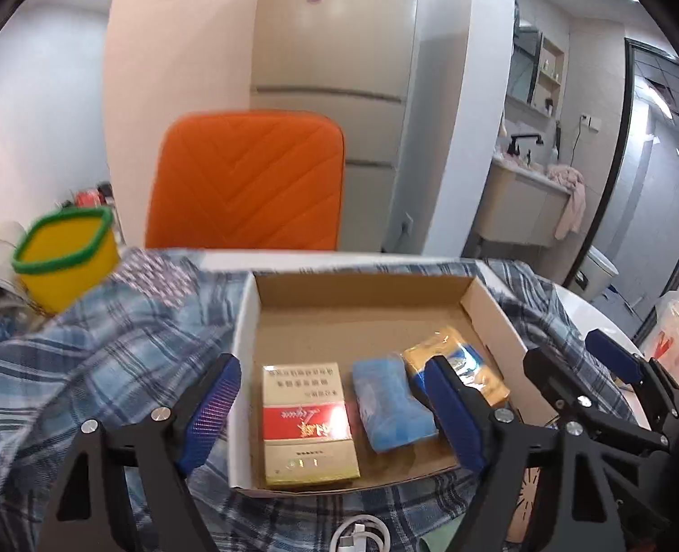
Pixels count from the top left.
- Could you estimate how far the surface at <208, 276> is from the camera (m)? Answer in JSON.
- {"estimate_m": 0.288}
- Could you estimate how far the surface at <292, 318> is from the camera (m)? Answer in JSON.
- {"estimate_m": 0.254}
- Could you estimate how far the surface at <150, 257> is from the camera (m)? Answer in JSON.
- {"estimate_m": 0.262}
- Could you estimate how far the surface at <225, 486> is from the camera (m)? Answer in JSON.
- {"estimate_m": 0.118}
